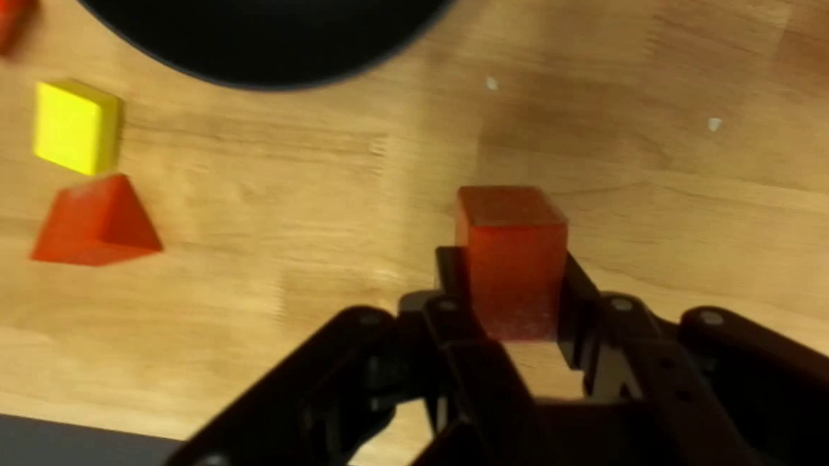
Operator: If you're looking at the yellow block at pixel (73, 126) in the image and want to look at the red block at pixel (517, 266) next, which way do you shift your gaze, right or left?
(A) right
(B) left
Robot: (A)
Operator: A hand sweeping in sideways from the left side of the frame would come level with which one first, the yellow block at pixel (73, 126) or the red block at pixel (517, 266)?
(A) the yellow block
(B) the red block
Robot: (A)
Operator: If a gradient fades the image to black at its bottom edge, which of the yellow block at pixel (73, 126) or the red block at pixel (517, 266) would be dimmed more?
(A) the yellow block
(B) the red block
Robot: (B)
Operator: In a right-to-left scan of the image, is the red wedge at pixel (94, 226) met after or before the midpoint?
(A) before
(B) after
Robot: (B)
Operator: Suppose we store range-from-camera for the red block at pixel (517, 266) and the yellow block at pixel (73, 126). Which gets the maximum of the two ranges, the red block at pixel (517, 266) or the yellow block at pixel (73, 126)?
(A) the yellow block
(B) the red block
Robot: (A)
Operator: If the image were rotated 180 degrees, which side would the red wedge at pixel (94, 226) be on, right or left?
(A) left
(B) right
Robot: (B)
